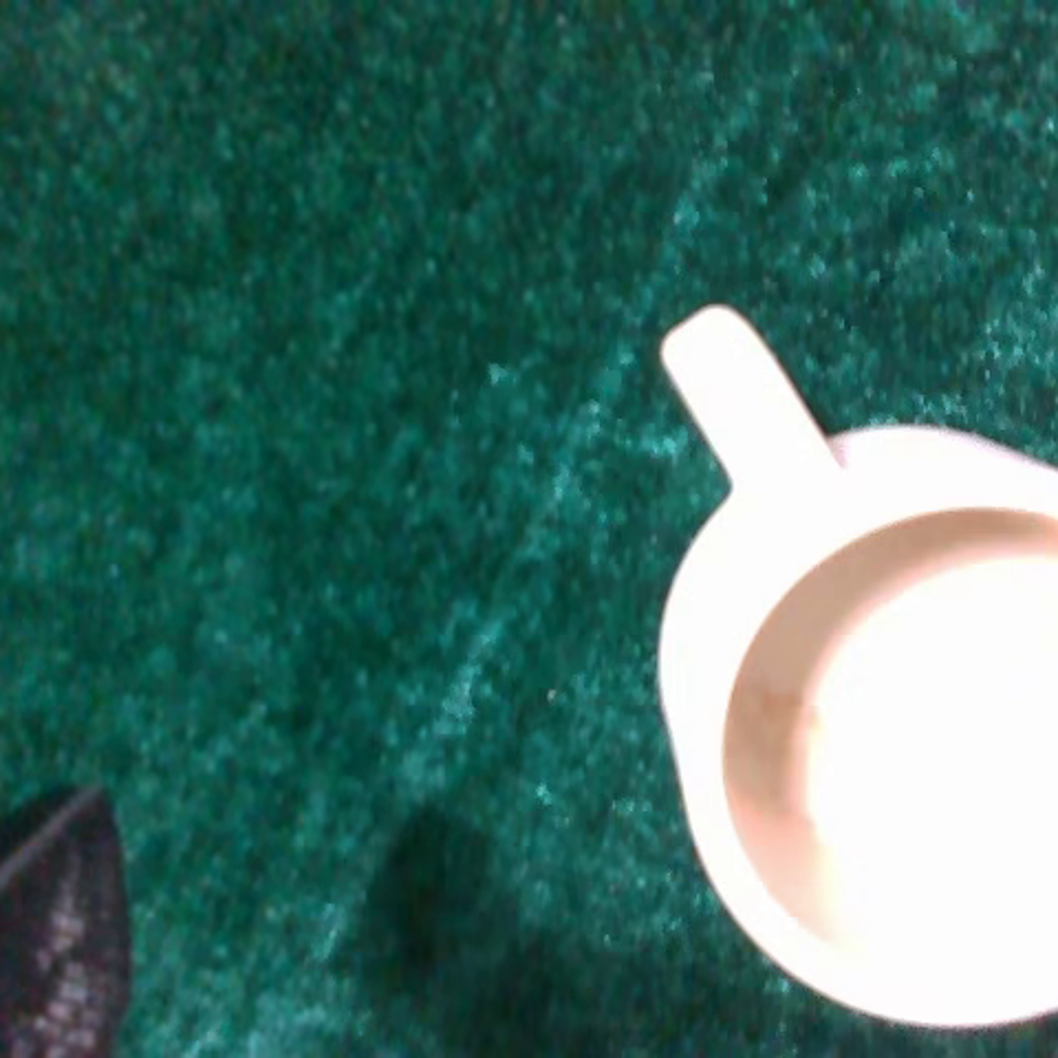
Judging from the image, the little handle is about 0.020 m long.
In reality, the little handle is 0.011 m wide.
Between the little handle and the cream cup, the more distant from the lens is the cream cup.
